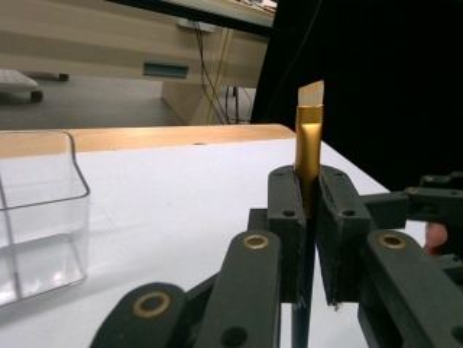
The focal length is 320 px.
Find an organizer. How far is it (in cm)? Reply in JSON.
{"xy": [26, 186], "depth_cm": 22.8}
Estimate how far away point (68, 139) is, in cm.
22.7
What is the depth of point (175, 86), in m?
1.898
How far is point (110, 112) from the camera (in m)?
1.680
